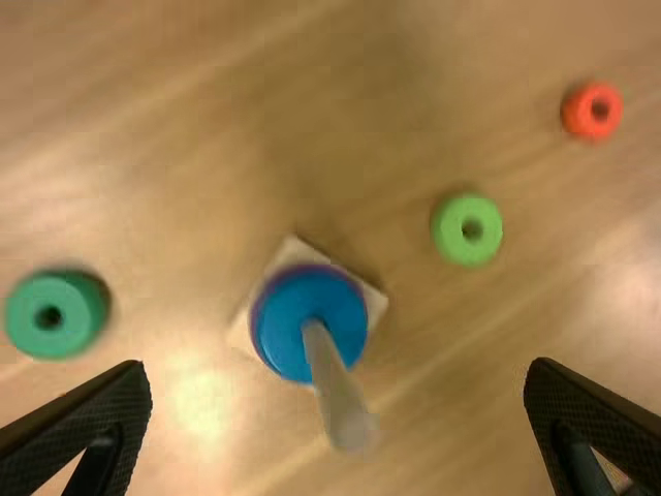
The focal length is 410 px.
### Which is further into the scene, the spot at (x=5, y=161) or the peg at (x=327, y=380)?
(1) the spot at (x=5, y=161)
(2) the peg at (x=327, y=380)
(1)

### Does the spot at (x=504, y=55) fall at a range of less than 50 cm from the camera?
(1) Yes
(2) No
(1)

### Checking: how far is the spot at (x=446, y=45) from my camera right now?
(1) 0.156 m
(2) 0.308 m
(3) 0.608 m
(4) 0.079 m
(2)

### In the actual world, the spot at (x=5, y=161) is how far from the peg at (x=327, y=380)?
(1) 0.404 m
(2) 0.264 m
(2)

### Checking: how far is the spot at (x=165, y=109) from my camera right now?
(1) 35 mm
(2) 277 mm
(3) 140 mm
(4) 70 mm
(2)

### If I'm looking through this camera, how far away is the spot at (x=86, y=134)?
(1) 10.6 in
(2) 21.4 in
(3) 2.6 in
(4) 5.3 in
(1)

